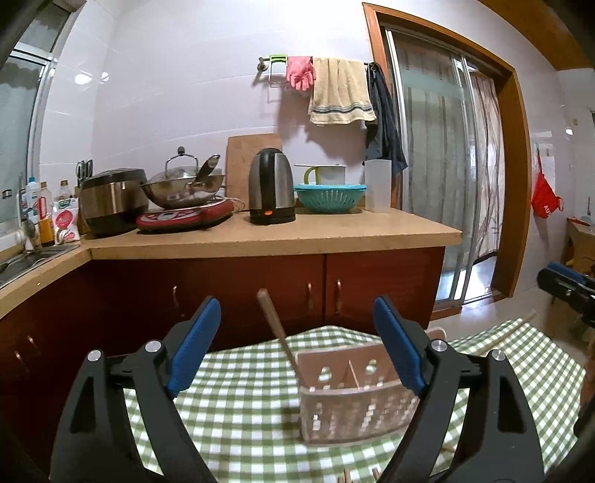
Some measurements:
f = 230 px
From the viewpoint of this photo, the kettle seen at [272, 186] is 64.5 centimeters away.
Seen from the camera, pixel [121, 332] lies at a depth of 57.7 centimeters.
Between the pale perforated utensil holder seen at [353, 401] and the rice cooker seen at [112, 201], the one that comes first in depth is the pale perforated utensil holder.
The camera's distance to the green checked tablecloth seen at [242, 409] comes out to 27.4 centimeters.
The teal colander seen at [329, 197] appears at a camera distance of 79.9 centimeters.
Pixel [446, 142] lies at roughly 126.9 centimeters from the camera.
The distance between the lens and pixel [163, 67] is 83.5 centimeters.
